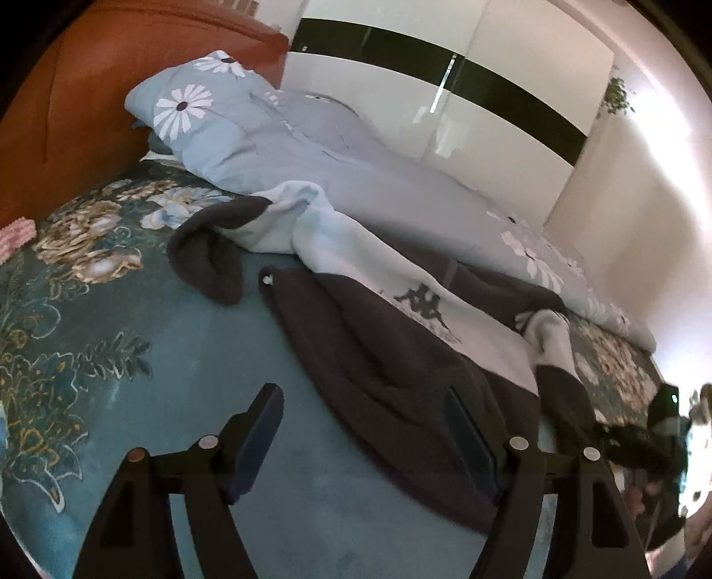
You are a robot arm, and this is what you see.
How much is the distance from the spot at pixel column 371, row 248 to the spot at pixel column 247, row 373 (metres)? Approximately 0.216m.
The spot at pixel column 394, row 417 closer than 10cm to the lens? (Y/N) N
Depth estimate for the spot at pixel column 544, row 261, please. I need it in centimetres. 63.9cm.
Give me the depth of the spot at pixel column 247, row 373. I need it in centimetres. Roughly 23.5cm.
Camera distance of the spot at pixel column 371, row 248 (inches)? Somewhere near 13.7in.
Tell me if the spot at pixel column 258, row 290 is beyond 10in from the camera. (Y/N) Y
